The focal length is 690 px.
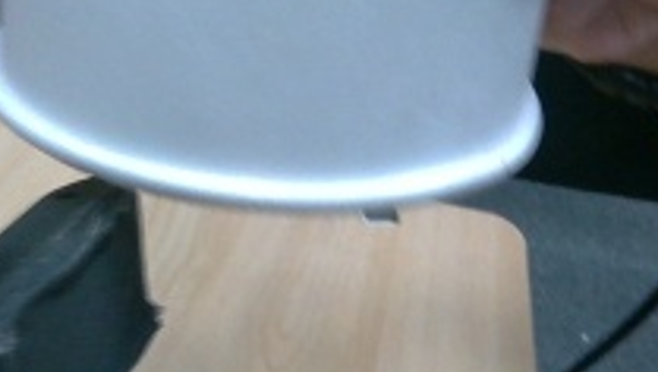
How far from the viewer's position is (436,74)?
0.085 m

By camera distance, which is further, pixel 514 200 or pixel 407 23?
pixel 514 200

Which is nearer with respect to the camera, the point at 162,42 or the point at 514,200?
the point at 162,42

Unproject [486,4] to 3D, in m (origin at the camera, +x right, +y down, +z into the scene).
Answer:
(0.020, -0.023, 0.085)

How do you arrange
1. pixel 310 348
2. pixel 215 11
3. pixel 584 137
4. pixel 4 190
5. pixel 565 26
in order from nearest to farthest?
1. pixel 215 11
2. pixel 565 26
3. pixel 310 348
4. pixel 4 190
5. pixel 584 137

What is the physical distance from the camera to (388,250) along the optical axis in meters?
0.403

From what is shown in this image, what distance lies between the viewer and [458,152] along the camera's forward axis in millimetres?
92

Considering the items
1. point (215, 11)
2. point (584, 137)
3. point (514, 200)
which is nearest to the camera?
point (215, 11)

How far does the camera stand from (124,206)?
0.290 feet

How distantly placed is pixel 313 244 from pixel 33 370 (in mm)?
332

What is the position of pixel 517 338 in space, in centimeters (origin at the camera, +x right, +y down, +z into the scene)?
(10.0, 8.1, 35.7)

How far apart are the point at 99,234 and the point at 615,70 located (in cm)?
20.2

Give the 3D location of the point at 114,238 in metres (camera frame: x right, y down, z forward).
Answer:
(-0.026, 0.006, 0.086)

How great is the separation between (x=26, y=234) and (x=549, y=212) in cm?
150.6

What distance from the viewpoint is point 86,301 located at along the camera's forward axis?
0.080 metres

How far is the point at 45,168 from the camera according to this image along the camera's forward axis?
1.413ft

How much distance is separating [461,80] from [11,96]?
61 mm

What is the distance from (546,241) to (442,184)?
1393mm

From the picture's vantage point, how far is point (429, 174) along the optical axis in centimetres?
9.0

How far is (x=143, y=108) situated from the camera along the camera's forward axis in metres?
0.084

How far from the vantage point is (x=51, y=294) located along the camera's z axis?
0.073 metres

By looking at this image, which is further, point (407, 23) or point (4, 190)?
point (4, 190)

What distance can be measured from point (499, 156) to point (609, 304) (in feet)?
4.288
